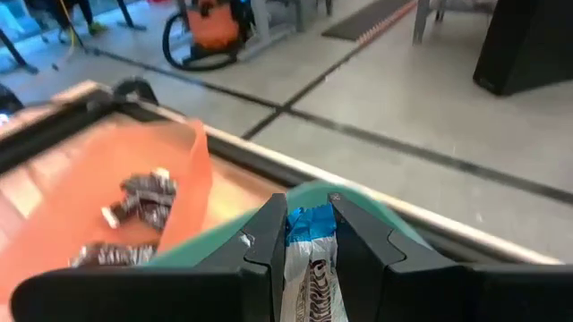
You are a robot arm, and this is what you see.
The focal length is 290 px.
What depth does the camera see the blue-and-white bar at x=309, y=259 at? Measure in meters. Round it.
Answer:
0.09m
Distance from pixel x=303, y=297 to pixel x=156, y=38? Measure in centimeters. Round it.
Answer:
402cm
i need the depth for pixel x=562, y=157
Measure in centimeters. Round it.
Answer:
141cm
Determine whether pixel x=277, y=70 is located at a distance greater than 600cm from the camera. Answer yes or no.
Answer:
no
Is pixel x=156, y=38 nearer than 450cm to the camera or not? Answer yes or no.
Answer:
yes
